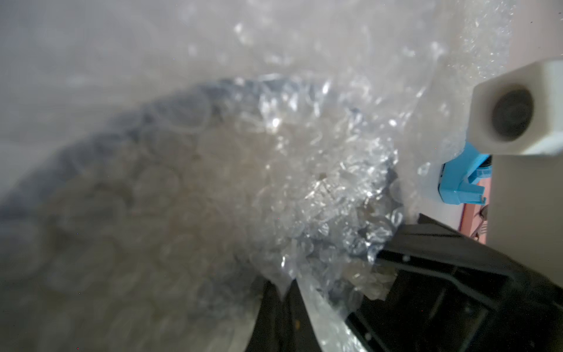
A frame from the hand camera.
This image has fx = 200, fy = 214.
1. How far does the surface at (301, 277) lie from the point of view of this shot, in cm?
10.1
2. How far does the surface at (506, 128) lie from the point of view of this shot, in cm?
8.7
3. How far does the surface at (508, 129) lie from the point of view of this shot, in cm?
8.6
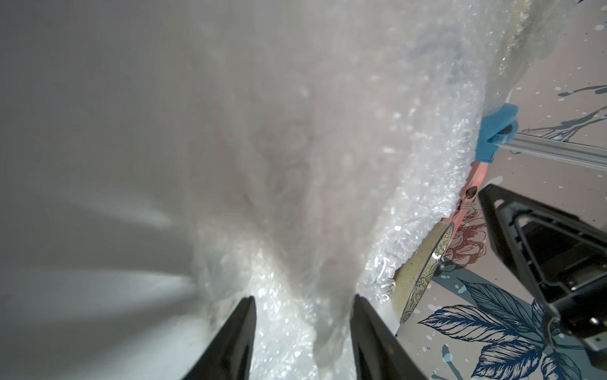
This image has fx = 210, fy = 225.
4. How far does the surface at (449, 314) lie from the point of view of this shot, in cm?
67.8
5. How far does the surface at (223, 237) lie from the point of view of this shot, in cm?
8.8
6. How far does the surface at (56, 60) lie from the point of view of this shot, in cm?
4.3
